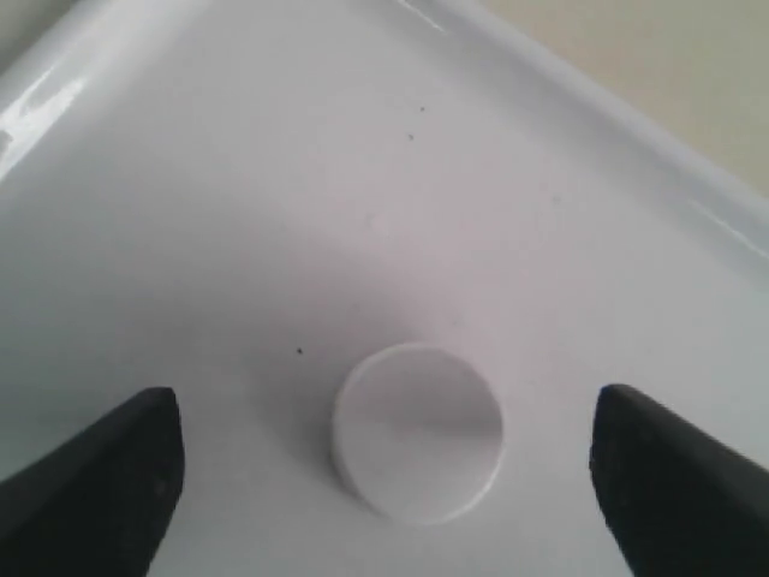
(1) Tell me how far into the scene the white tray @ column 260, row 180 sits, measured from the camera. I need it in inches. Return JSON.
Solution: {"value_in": 6.4}
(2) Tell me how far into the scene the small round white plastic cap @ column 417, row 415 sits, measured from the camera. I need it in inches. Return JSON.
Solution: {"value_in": 5.6}
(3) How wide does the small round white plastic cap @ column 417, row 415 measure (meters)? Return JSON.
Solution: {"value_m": 0.041}
